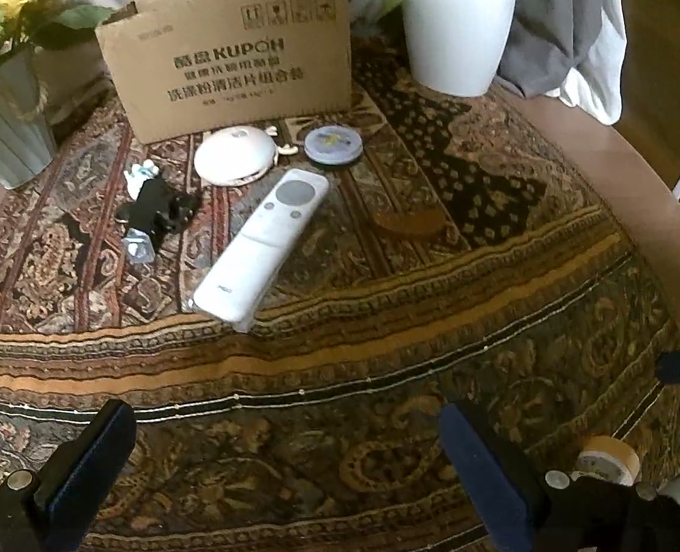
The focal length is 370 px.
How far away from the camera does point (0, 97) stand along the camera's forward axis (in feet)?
0.775

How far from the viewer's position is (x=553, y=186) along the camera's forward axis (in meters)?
0.305

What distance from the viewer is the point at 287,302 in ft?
0.751

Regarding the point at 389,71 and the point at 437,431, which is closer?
the point at 437,431

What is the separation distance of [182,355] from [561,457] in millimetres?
237

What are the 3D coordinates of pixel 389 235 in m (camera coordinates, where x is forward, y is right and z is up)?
(0.261, 0.035, 0.029)

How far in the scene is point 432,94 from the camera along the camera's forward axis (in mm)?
402

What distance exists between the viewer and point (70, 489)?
2.16 inches

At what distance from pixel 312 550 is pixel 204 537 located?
56 mm

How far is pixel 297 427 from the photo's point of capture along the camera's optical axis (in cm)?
18.2

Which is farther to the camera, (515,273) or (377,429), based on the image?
(515,273)

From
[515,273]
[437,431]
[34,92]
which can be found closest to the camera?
[437,431]

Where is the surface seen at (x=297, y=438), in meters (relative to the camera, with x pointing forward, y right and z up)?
(0.179, -0.021, -0.084)

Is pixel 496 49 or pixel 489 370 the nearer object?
pixel 489 370

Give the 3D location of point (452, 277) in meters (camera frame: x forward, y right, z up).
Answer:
(0.242, 0.076, 0.000)

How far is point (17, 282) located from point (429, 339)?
0.344 metres

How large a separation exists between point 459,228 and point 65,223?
0.351 m

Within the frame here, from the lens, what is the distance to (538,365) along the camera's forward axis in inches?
8.00

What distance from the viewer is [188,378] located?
19.7 cm

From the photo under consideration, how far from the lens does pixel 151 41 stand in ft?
0.832

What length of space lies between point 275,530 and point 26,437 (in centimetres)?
17.9

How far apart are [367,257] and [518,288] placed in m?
0.109

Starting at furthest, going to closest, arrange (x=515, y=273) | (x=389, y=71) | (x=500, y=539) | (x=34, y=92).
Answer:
(x=389, y=71) → (x=34, y=92) → (x=515, y=273) → (x=500, y=539)
